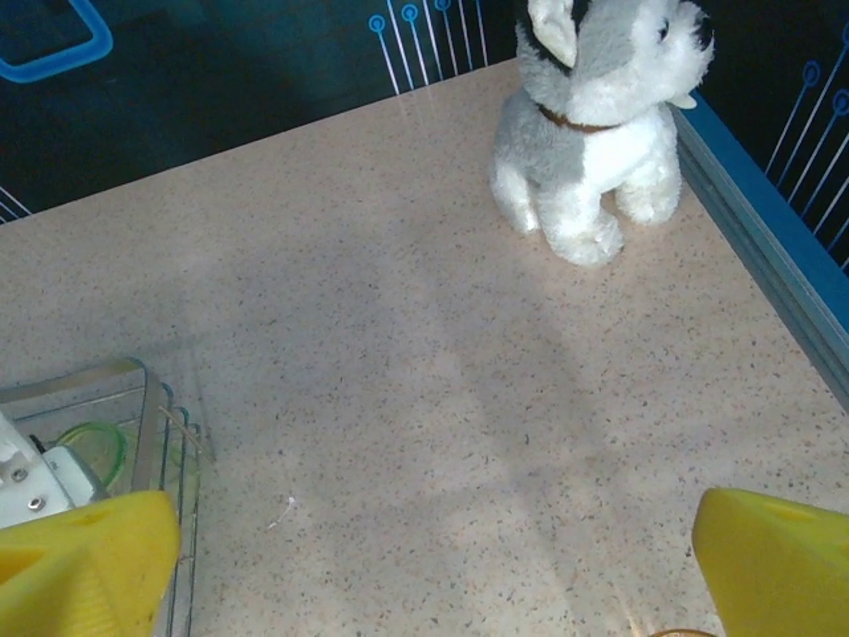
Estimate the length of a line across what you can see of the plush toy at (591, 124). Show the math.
Physical size ≈ 13.3 cm
Endpoints: (503, 108), (675, 140)
Apparent size = √((675 - 503)² + (140 - 108)²) = 175 px
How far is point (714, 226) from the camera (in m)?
0.430
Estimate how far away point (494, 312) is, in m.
0.434
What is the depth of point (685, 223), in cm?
43.7
